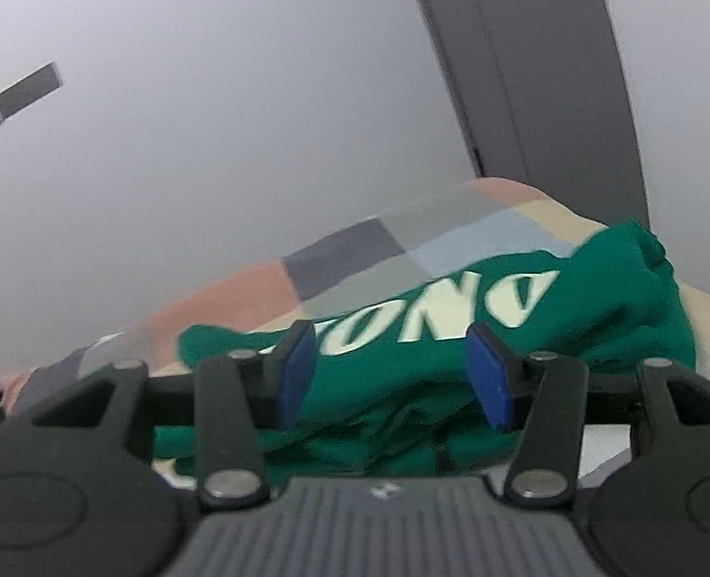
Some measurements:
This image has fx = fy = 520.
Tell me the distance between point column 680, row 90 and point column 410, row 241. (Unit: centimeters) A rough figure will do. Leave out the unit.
61

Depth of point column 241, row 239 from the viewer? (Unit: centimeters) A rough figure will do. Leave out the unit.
186

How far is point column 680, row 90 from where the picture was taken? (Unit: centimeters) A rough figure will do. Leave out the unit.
79

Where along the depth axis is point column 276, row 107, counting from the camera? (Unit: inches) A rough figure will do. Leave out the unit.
67

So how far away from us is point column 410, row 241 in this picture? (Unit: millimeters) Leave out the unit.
737

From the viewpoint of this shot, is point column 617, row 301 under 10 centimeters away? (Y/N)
N

